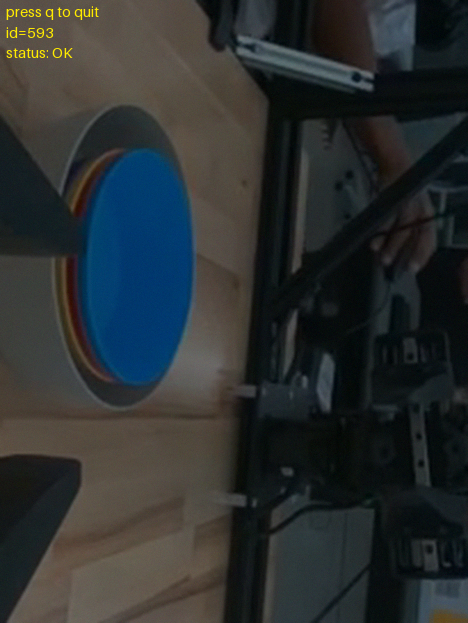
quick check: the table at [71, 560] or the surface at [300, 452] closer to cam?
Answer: the table at [71, 560]
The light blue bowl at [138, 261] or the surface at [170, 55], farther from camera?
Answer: the surface at [170, 55]
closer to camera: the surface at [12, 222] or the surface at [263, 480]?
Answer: the surface at [12, 222]
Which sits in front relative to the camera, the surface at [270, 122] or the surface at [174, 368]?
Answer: the surface at [174, 368]
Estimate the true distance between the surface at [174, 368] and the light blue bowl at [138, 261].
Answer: 192 millimeters
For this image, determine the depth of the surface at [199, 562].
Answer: 671 millimeters
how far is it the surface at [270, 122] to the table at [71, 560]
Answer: 517 millimeters
